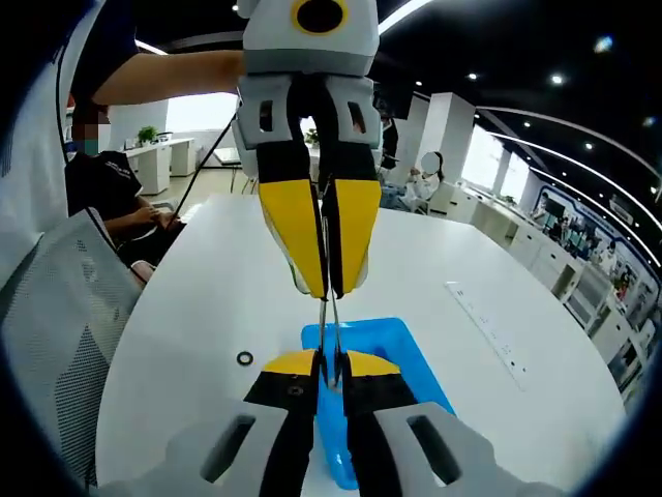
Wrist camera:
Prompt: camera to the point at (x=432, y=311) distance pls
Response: 0.35 meters from the camera.

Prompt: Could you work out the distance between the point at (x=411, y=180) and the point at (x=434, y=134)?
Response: Best guess: 2.20 meters.

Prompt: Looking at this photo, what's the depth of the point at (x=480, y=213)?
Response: 2.48 meters.

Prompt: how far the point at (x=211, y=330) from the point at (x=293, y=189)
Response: roughly 0.24 meters

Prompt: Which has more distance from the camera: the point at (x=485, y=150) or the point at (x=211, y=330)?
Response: The point at (x=485, y=150) lies farther out.

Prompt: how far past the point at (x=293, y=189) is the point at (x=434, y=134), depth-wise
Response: That's about 3.28 meters.

